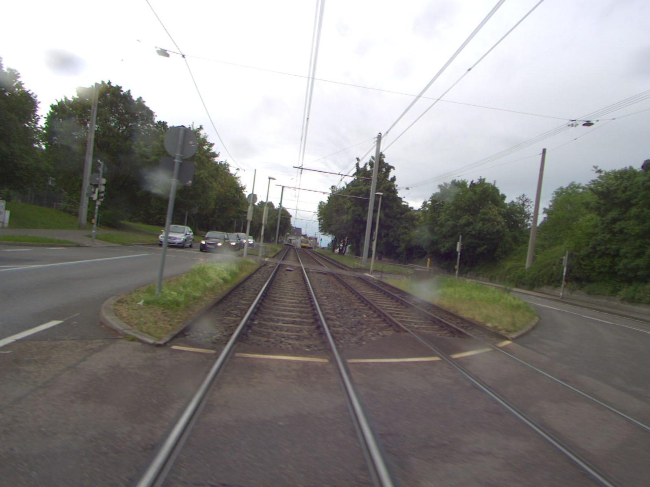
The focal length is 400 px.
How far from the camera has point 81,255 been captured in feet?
55.3

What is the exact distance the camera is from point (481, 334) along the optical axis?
929 cm

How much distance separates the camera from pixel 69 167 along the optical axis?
4112 centimetres

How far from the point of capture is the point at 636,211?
23.3 m

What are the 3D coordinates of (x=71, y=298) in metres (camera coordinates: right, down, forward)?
(-4.48, 0.95, 7.39)

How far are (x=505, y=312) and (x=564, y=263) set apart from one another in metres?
20.0

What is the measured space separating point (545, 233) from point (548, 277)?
16858 millimetres

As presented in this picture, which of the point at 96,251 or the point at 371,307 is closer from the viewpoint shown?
the point at 371,307

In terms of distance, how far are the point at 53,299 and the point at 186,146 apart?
11.4 ft

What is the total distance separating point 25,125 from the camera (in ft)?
86.3

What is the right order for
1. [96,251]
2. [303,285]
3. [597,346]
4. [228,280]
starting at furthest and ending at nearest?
1. [96,251]
2. [303,285]
3. [228,280]
4. [597,346]

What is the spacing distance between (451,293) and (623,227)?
1643cm

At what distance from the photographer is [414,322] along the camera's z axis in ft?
34.5

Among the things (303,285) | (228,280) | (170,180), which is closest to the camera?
(170,180)

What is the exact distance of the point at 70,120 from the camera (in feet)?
125

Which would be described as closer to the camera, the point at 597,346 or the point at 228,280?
the point at 597,346

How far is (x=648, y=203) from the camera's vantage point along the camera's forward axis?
23.5 m

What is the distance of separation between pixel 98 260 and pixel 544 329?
1505cm

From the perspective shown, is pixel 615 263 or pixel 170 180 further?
pixel 615 263

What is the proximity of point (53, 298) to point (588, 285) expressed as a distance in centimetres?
3129

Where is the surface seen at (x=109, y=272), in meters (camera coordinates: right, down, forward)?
(-6.28, 0.83, 12.11)

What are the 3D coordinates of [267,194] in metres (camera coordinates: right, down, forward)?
(-3.60, -3.00, 25.95)

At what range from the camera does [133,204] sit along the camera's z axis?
4120 centimetres
